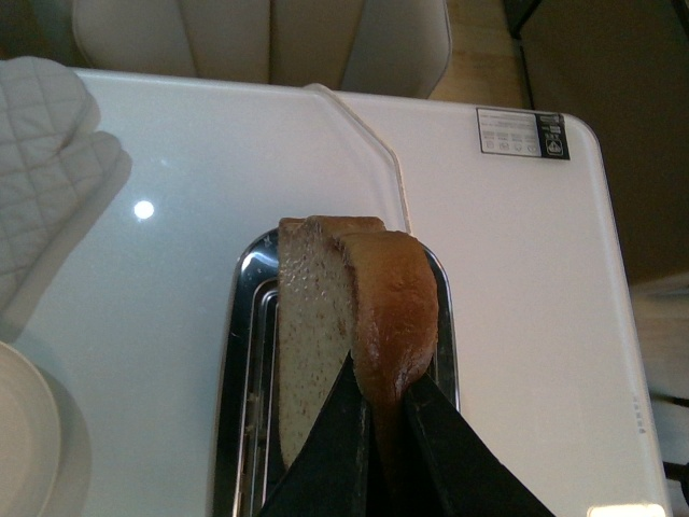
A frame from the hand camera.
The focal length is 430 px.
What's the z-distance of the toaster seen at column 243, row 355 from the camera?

10.5 inches.

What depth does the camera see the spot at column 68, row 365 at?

16.3 inches.

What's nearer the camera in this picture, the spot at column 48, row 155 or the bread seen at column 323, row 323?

The bread seen at column 323, row 323.

